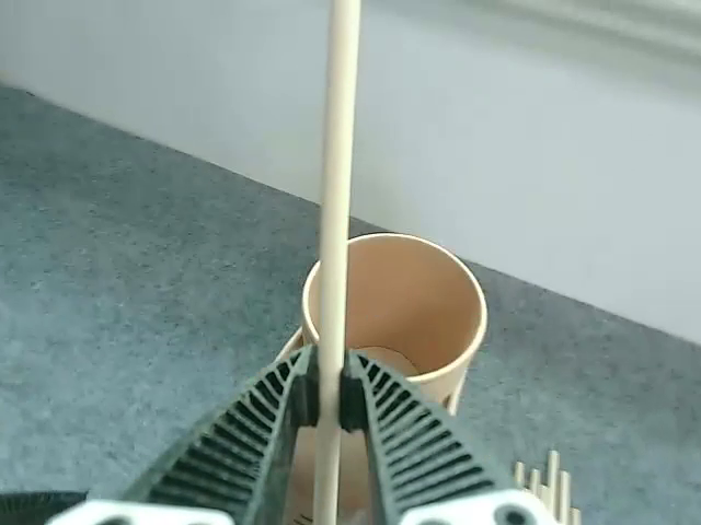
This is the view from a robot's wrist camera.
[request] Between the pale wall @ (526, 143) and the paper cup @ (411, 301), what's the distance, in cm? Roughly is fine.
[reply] 21 centimeters.
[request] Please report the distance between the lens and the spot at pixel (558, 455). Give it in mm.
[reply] 357 millimeters.
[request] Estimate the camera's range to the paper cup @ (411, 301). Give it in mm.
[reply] 252 millimeters.
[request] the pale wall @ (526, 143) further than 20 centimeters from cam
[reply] Yes.
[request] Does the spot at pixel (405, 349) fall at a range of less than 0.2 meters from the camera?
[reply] No.
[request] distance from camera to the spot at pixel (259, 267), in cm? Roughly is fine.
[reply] 45 centimeters.
